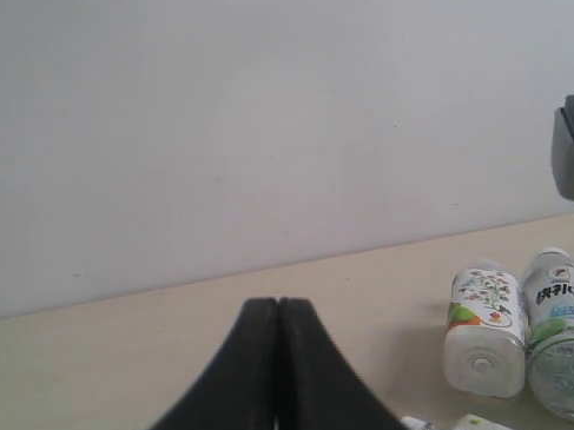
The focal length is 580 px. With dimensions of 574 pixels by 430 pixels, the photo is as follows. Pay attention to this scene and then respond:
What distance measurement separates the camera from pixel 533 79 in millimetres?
771

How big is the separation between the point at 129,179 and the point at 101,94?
0.331 ft

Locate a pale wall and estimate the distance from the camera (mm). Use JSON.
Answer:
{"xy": [257, 84], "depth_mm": 664}

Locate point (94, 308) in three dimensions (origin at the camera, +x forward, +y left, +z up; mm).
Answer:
(685, 225, -109)

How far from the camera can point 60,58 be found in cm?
59.1

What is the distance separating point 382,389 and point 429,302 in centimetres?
16.8

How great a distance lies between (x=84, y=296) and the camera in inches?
27.52

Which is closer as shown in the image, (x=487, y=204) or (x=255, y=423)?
(x=255, y=423)

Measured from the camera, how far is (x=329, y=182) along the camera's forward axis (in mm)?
740

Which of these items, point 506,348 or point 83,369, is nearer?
point 506,348

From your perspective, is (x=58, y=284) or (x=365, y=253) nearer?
(x=58, y=284)

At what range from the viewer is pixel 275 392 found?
0.332 ft

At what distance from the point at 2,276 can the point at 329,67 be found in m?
0.45

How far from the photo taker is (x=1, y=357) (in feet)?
1.96

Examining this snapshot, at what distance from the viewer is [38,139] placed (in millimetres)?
616

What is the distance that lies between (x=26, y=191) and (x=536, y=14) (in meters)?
0.65

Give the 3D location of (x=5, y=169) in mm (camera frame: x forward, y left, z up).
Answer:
(618, 301, 49)

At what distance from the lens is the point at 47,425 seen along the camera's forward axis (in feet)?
1.61
